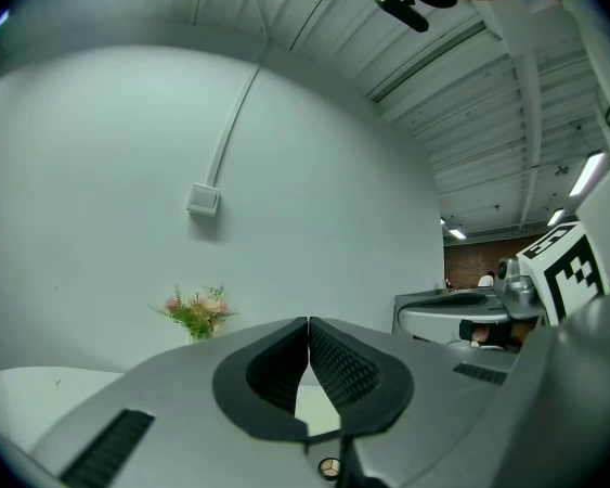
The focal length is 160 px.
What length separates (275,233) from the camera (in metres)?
0.59

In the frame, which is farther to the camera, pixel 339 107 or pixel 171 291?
pixel 339 107

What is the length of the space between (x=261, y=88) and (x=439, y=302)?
1.01 metres

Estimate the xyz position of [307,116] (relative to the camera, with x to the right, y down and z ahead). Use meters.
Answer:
(0.011, -0.660, 0.712)

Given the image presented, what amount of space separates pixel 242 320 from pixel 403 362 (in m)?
0.55

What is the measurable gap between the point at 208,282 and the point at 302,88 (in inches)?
43.26

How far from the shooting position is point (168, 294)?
404 millimetres

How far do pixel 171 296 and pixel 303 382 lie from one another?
1.937 feet

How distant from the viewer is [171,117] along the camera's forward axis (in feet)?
1.37

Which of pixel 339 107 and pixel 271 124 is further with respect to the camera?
pixel 339 107

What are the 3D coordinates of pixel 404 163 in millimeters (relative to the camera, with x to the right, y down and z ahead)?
(836, -669, 1152)

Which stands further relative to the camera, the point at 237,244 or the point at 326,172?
the point at 326,172

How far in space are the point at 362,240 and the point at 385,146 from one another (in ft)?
2.63

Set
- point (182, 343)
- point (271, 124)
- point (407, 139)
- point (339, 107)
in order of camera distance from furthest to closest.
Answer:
point (407, 139)
point (339, 107)
point (271, 124)
point (182, 343)

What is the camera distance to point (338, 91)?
0.88 m

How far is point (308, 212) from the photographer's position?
2.161 ft

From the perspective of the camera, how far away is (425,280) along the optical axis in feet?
3.65

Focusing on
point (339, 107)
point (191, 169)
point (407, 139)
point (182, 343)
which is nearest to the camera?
point (182, 343)

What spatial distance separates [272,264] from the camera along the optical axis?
571 mm

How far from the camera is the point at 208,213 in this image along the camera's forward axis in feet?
1.47

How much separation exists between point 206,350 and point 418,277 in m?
1.34

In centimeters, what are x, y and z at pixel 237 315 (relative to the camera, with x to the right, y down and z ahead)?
(-22.0, 23.6, 49.8)

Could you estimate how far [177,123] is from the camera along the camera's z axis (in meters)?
0.43
